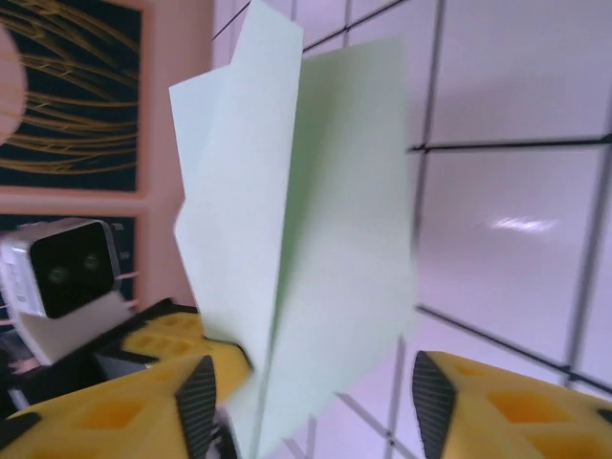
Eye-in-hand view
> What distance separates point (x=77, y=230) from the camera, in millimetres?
192 millimetres
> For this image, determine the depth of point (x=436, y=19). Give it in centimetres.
22.8 centimetres
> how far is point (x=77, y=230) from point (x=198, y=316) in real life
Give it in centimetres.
7.6 centimetres
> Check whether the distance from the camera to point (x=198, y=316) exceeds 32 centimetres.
no
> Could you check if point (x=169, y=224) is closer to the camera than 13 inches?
no
